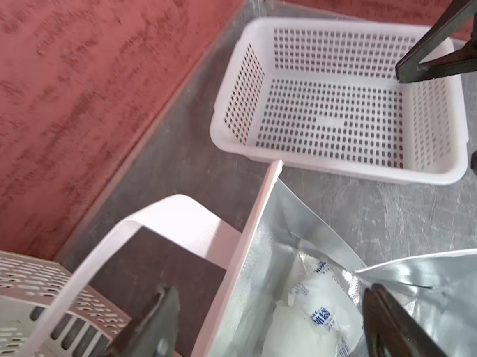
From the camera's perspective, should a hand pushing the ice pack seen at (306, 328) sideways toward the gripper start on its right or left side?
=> right
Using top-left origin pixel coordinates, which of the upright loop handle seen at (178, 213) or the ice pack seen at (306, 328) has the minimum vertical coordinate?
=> the upright loop handle
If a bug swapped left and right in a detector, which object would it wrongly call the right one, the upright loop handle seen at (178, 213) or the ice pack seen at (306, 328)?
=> the upright loop handle
